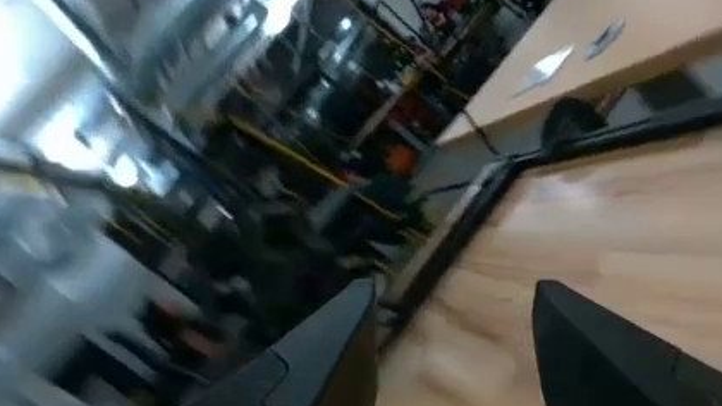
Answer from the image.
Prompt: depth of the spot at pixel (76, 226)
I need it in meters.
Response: Approximately 3.92 m.

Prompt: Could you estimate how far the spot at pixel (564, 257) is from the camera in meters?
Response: Looks like 0.52 m.

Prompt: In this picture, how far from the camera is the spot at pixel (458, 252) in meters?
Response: Roughly 0.80 m from the viewpoint.

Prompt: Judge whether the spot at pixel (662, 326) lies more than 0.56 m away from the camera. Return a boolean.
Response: false

